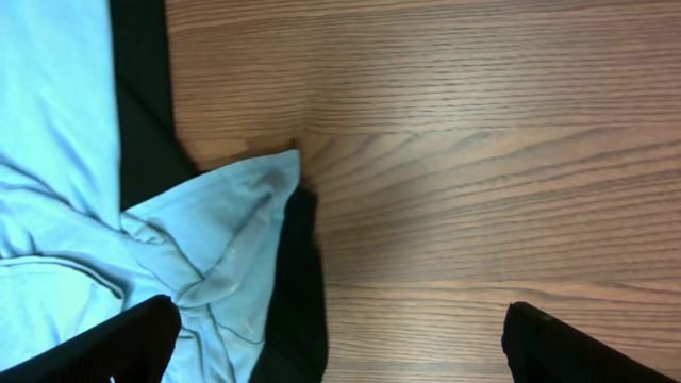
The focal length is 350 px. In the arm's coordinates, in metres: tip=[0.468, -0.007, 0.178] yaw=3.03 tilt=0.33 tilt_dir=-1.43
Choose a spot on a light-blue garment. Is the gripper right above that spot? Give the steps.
Light-blue garment: at (53, 160)
Where the gripper would land: (359, 203)
Gap right in the picture: about -0.245 m
Gap up in the picture: about 0.032 m
Picture right, in the arm's axes = (cos(yaw), sin(yaw)) = (cos(3.03), sin(3.03)) = (-0.994, 0.111)
Picture up, in the arm's axes = (-sin(yaw), cos(yaw)) = (-0.111, -0.994)
Move = gap right * picture right + gap up * picture up = -0.245 * (-0.994, 0.111) + 0.032 * (-0.111, -0.994) = (0.240, -0.059) m
Target = tip + move = (0.468, -0.007) + (0.240, -0.059) = (0.708, -0.066) m
Distance to move = sqrt(0.240^2 + (-0.059)^2) = 0.247 m
Lined up (within 0.02 m)? 0.247 >= 0.02, so no
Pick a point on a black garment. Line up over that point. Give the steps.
Black garment: at (143, 128)
Where the gripper would land: (359, 203)
Gap right in the picture: about -0.167 m
Gap up in the picture: about 0.058 m
Picture right, in the arm's axes = (cos(yaw), sin(yaw)) = (cos(3.03), sin(3.03)) = (-0.994, 0.111)
Picture up, in the arm's axes = (-sin(yaw), cos(yaw)) = (-0.111, -0.994)
Move = gap right * picture right + gap up * picture up = -0.167 * (-0.994, 0.111) + 0.058 * (-0.111, -0.994) = (0.160, -0.076) m
Target = tip + move = (0.468, -0.007) + (0.160, -0.076) = (0.628, -0.083) m
Distance to move = sqrt(0.160^2 + (-0.076)^2) = 0.177 m
Already lined up (within 0.02 m)? 0.177 >= 0.02, so no
